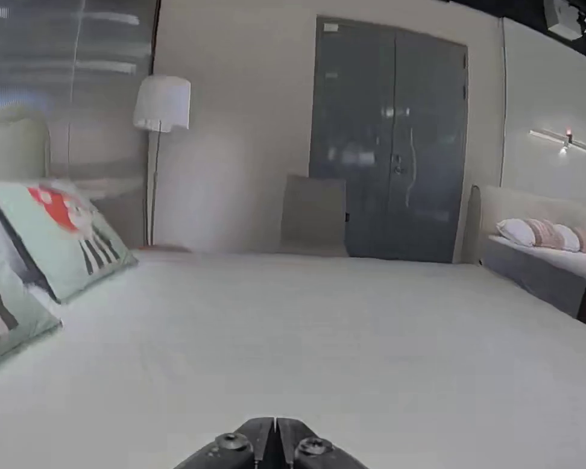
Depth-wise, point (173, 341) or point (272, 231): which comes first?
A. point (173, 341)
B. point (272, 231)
A. point (173, 341)
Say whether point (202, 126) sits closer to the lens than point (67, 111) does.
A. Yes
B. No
B. No
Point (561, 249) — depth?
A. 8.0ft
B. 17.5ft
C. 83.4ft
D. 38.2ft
A. 8.0ft
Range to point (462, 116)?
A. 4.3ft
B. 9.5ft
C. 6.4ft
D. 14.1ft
B. 9.5ft
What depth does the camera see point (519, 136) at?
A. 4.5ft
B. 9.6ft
B. 9.6ft
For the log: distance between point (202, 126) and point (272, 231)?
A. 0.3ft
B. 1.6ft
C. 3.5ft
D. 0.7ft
C. 3.5ft
